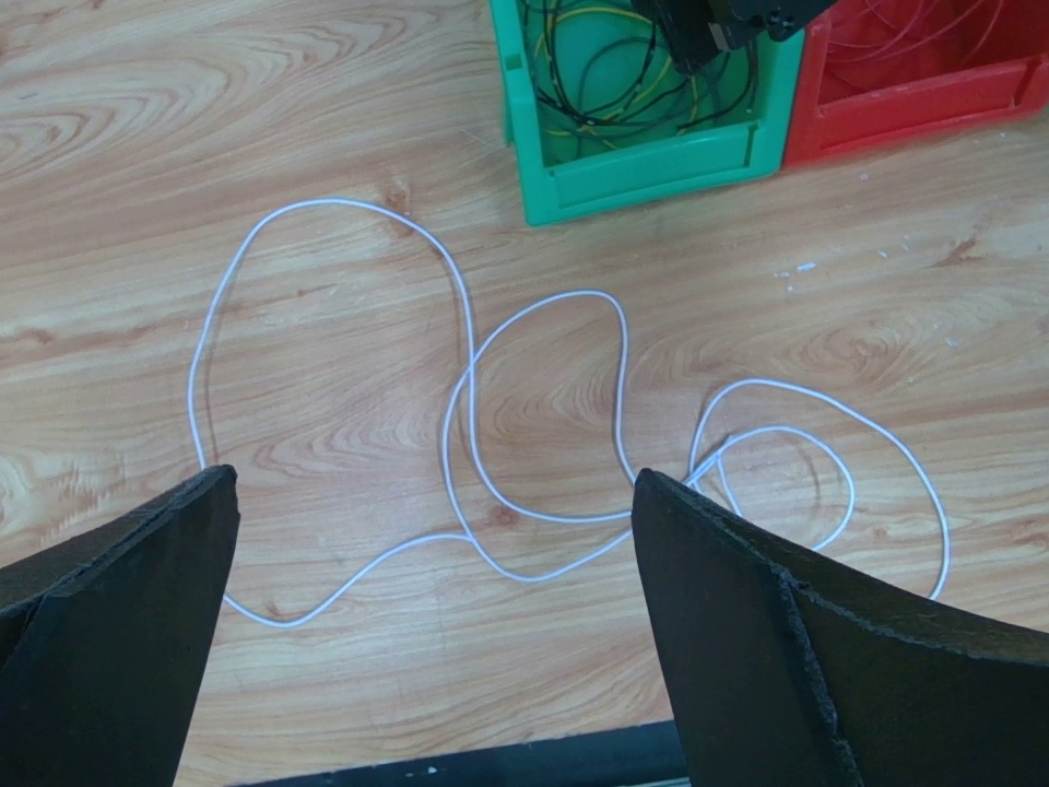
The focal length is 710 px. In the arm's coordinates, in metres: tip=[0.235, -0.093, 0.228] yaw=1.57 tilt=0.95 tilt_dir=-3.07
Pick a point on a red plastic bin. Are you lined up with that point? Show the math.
Red plastic bin: at (989, 67)
Where the gripper would land if lowered vertically: (477, 468)
Error right in the picture ~ 0.225 m
Error up in the picture ~ 0.180 m
Picture right, in the arm's axes = (cos(yaw), sin(yaw)) = (cos(1.57), sin(1.57)) = (0.001, 1.000)
Picture up, in the arm's axes = (-sin(yaw), cos(yaw)) = (-1.000, 0.001)
Move = error right * picture right + error up * picture up = 0.225 * (0.001, 1.000) + 0.180 * (-1.000, 0.001) = (-0.180, 0.225) m
New position = tip + move = (0.235, -0.093) + (-0.180, 0.225) = (0.055, 0.132) m
Distance to move = sqrt((-0.180)**2 + 0.225**2) = 0.288 m
Lined up (within 0.02 m)? 0.288 >= 0.02, so no
